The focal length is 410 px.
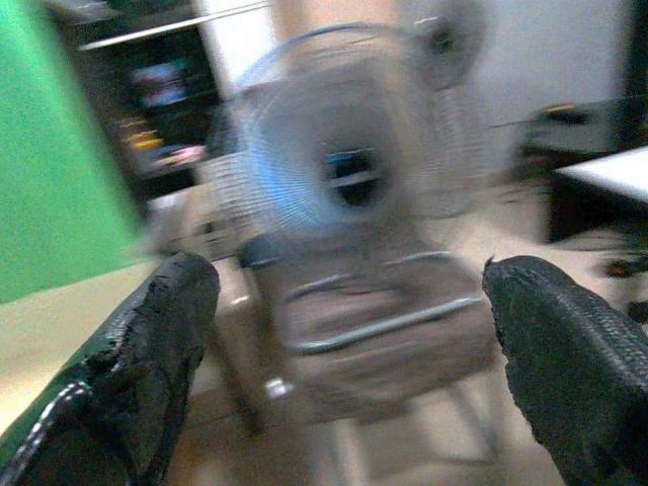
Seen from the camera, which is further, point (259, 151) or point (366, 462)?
point (366, 462)

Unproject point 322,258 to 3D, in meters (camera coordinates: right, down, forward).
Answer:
(-0.002, 0.039, 0.822)

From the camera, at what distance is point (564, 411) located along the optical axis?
0.072m

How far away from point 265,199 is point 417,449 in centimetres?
63.8

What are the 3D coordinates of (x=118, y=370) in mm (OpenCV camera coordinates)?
(-31, 20, 62)

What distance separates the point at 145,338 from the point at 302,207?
0.670 m

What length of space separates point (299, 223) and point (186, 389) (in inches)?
26.31

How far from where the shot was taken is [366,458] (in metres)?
0.914

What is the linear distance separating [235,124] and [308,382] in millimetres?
457

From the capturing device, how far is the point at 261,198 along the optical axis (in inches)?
28.44

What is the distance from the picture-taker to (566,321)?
7.0cm

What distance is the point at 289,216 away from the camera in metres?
0.739

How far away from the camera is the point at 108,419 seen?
0.061m

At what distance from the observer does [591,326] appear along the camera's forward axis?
0.217 feet

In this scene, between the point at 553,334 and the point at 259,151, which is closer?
the point at 553,334

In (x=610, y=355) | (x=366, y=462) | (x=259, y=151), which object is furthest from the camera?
(x=366, y=462)

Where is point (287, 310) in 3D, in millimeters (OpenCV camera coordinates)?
(-75, 145, 840)

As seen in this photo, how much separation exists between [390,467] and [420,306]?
14.95 inches

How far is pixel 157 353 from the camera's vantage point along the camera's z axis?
0.229 ft

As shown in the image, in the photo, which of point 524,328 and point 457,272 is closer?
point 524,328

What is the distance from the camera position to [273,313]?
84.4 cm

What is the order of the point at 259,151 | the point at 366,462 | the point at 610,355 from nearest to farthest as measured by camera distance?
the point at 610,355, the point at 259,151, the point at 366,462
